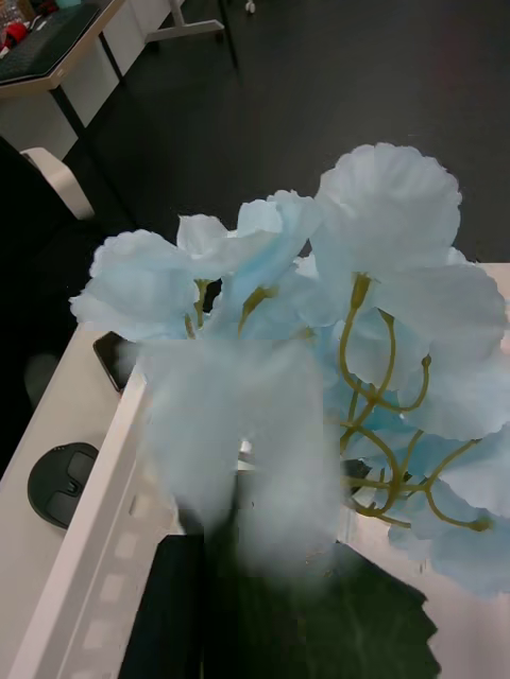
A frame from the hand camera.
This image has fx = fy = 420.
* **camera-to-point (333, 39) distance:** 2.18 meters.
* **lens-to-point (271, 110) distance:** 1.94 meters.
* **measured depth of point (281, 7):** 2.57 meters.
